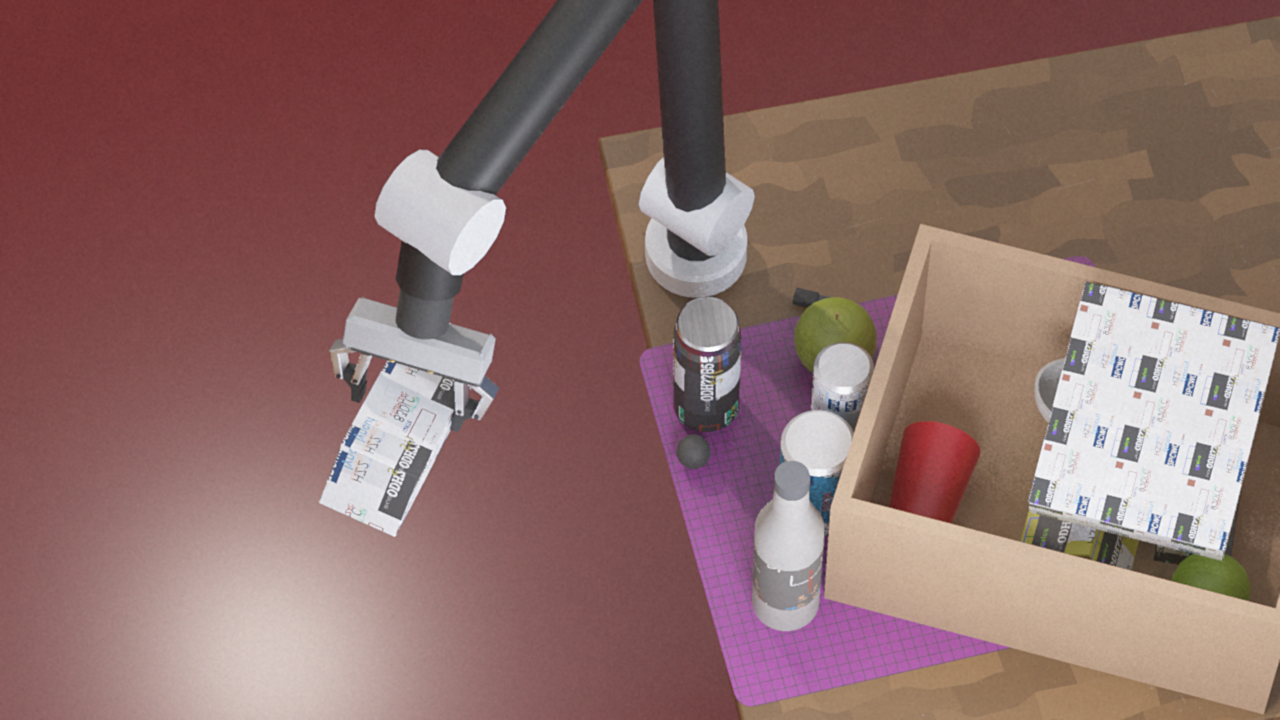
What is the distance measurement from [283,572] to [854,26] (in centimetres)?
96.5

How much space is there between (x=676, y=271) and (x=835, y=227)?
0.17 m

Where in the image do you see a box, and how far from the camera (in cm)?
[391,447], 338.8 cm

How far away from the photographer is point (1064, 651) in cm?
361.7

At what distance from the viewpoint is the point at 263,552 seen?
4484 millimetres

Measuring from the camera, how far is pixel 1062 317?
3.70 m

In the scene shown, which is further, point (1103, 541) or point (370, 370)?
point (370, 370)

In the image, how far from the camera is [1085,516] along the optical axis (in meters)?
3.52

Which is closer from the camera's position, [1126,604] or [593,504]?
[1126,604]

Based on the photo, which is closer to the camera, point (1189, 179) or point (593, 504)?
point (1189, 179)

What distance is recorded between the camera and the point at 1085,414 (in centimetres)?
353.6

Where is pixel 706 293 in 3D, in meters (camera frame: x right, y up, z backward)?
(0.062, 0.062, -3.819)

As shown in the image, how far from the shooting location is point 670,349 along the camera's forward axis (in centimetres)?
379.8

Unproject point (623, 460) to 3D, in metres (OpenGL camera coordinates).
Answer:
(-0.018, -0.111, -4.540)

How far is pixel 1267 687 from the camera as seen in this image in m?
3.56

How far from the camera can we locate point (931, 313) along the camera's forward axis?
376.1cm

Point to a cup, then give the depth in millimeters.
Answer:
(933, 470), 3651 millimeters

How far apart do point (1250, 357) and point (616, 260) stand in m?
1.27

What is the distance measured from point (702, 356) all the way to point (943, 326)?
0.869 ft
